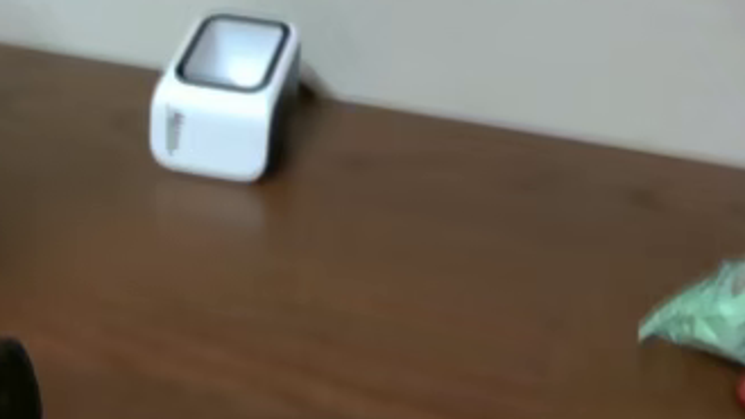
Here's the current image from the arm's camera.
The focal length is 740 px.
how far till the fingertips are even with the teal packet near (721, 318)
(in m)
0.244 m
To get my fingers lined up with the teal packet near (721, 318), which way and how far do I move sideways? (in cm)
right 17.9 cm
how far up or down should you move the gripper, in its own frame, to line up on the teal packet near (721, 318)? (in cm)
down 19.0 cm
